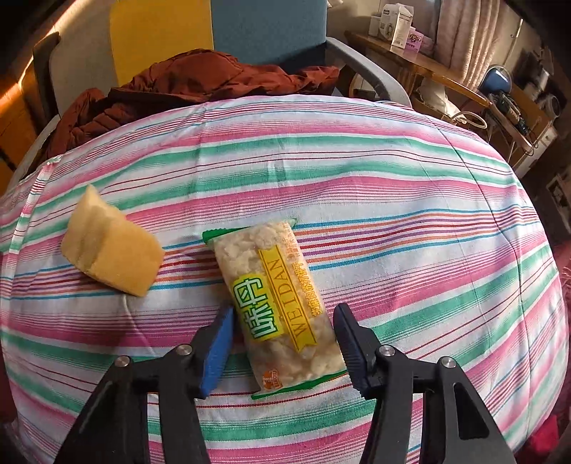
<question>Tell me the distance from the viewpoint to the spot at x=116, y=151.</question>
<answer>~7.4 inches</answer>
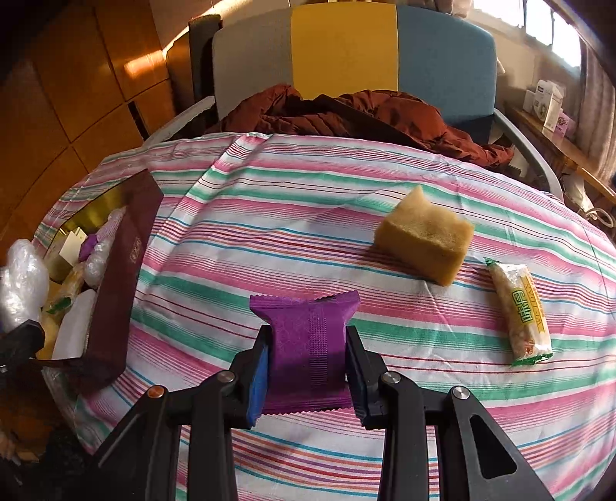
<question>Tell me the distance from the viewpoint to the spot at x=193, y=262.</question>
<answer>~8.7 inches</answer>
